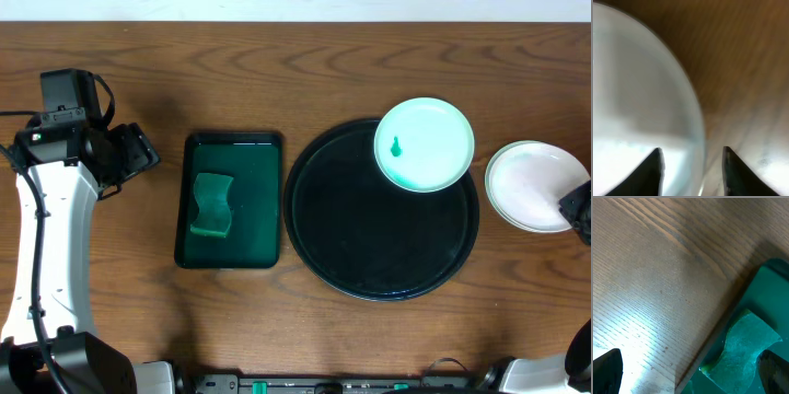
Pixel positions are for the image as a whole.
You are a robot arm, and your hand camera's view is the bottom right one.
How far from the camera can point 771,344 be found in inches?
10.30

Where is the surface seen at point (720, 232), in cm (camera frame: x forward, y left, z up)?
(26.6, -4.4, 9.6)

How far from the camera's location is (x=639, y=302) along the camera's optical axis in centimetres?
26.3

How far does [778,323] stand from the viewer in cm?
28.2

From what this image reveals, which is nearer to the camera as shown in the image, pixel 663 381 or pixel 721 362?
pixel 721 362

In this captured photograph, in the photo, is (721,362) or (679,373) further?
(679,373)

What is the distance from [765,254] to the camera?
0.275 metres

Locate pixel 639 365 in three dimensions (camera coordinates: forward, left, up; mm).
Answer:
(270, 78, -107)

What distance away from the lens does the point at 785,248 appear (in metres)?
0.277

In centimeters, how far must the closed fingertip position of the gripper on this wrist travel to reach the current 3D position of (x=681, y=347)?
18.5

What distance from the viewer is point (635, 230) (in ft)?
0.835

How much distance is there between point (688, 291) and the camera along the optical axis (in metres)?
0.268

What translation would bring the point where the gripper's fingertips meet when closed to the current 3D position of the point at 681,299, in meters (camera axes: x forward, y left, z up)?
(0.173, 0.014, 0.029)

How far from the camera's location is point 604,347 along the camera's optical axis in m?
0.263

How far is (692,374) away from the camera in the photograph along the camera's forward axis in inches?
10.76

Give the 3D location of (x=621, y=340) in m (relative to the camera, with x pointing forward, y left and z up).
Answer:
(0.265, 0.104, -0.067)

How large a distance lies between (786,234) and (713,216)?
0.118 m

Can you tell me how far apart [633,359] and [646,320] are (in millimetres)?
64

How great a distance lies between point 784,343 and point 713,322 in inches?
4.87

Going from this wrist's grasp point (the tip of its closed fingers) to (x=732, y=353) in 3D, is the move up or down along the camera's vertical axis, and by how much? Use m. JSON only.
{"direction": "down", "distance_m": 0.049}

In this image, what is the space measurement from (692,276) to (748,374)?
0.165 m

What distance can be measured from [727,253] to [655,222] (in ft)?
0.377

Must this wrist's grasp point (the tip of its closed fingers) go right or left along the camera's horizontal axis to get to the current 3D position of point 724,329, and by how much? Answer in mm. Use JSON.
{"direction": "right", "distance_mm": 51}

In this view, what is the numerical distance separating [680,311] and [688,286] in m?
0.039
